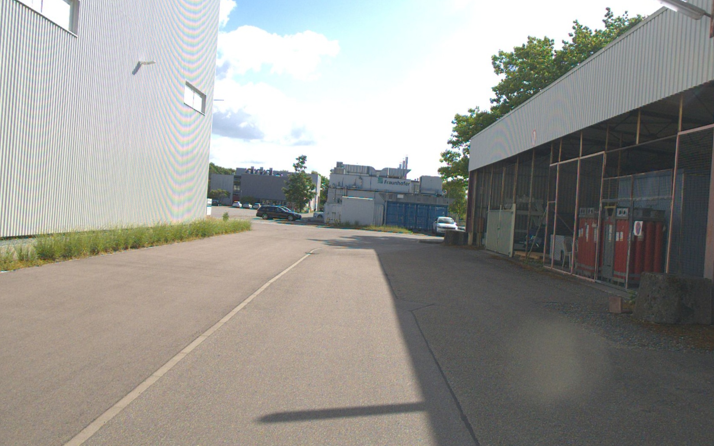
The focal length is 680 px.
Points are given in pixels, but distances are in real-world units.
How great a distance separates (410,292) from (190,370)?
7.30m

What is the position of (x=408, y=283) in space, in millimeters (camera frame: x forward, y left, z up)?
(15267, -1138, -1282)

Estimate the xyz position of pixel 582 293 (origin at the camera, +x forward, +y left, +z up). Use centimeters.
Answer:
(1483, -491, -146)

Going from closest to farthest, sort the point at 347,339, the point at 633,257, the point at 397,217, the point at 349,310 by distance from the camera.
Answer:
the point at 347,339
the point at 349,310
the point at 633,257
the point at 397,217

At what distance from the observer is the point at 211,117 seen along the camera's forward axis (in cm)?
3742

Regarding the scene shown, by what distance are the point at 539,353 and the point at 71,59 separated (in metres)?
16.5

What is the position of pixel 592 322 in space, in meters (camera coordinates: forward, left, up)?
(10.57, -3.65, -1.48)

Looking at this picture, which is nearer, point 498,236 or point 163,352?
point 163,352

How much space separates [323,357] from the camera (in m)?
7.25

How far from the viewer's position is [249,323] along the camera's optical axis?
9320 mm

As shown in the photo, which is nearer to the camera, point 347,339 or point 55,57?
point 347,339

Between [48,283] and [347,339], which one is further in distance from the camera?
[48,283]

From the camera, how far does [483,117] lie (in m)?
43.8

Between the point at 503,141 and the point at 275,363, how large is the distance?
76.1 feet

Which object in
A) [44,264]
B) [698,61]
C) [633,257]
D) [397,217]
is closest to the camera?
[698,61]

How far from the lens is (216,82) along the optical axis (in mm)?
37656

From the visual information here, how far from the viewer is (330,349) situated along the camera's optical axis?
772 cm

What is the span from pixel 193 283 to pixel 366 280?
4.19 meters

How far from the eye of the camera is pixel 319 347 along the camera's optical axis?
309 inches

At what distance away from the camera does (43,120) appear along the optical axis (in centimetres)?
1817

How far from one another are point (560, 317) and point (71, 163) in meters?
15.1

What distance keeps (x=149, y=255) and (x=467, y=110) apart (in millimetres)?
35255

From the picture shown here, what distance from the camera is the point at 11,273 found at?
11427 mm
